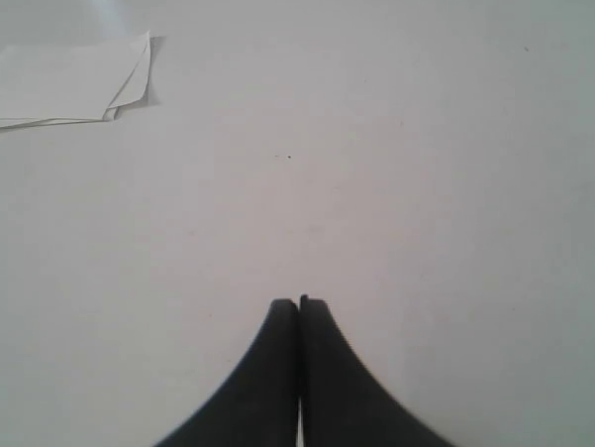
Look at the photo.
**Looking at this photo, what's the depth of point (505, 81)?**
39.0 cm

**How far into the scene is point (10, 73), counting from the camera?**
47.4 cm

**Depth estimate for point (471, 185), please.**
32.0 cm

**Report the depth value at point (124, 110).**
42.0 cm

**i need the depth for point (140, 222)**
32.9 cm

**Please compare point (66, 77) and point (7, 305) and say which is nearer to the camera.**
point (7, 305)

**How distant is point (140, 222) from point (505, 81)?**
30.1 cm

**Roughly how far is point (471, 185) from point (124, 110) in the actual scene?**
29.1 cm

